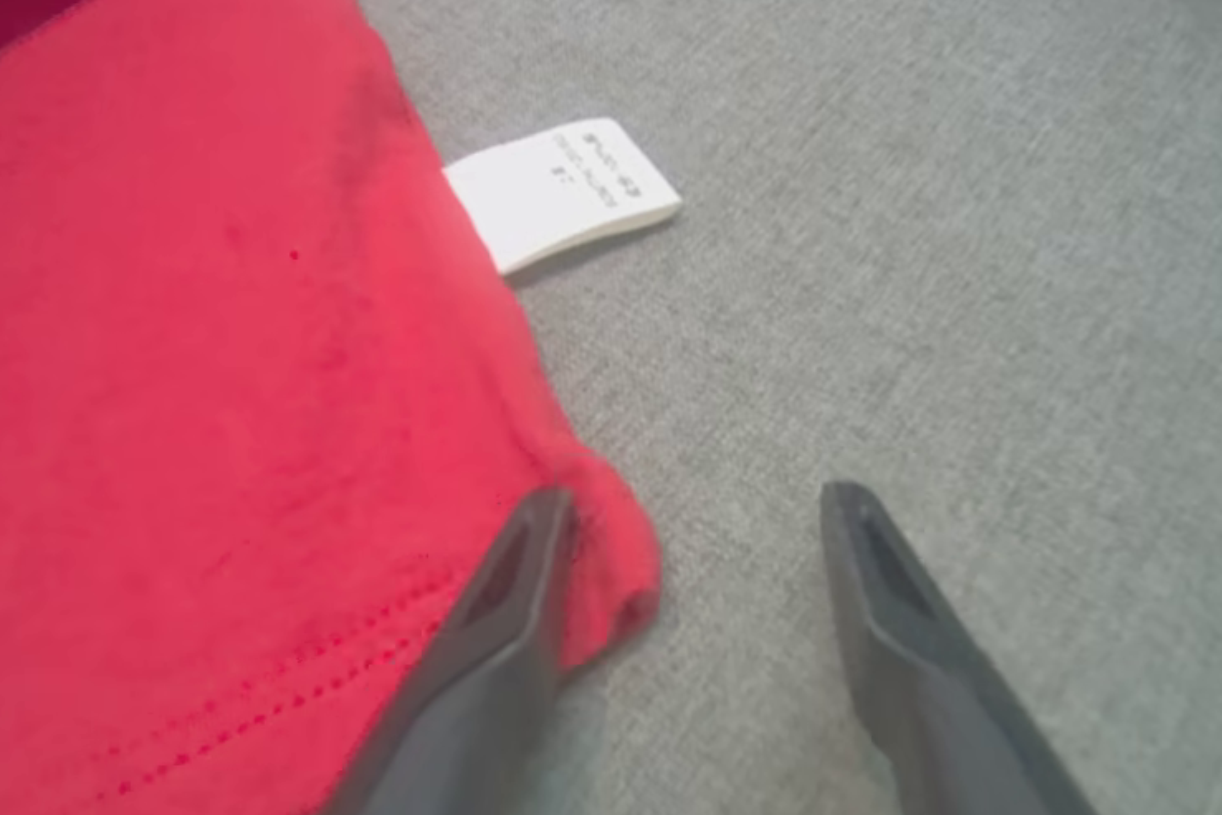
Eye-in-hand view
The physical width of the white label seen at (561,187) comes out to 30 mm.
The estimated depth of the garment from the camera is 113 mm.
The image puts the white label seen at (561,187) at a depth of 132 mm.
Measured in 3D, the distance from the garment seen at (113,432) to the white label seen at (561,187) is 73 mm.
